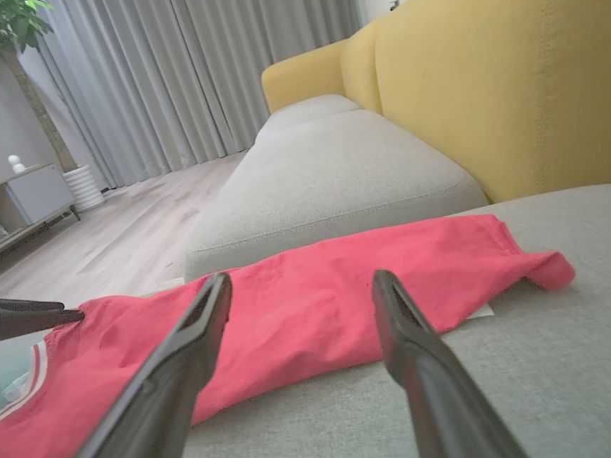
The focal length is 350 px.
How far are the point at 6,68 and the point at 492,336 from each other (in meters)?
3.871

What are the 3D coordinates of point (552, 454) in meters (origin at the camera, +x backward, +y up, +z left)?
(-0.160, -0.109, -0.120)

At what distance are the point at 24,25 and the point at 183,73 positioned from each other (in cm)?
121.1

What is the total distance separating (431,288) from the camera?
0.257 m

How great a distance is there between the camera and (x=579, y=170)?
0.487 meters

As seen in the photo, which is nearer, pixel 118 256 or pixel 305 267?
pixel 305 267

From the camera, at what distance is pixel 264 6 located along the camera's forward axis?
10.270 feet

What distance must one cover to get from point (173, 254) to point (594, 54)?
1.495 meters

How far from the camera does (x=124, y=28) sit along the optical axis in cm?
316.1

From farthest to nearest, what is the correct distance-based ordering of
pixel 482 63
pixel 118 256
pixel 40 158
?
pixel 40 158
pixel 118 256
pixel 482 63

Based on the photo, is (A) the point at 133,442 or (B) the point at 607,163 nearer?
(A) the point at 133,442

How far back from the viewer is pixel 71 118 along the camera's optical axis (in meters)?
3.404

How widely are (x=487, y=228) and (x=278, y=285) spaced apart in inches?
7.09

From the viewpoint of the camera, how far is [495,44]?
1.706ft

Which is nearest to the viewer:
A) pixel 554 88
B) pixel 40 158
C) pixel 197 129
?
pixel 554 88

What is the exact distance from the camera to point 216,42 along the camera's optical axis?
10.580ft

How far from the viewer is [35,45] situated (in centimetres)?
258.7

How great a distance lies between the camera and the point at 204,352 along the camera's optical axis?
3.14 inches

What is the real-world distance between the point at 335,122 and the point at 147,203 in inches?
73.02

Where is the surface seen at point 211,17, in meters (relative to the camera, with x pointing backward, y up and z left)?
(-3.150, 1.851, 0.826)

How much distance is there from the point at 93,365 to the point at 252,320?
0.448 feet

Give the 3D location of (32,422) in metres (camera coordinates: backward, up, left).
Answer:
(-0.219, -0.132, 0.187)

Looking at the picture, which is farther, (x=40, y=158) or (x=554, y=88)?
(x=40, y=158)
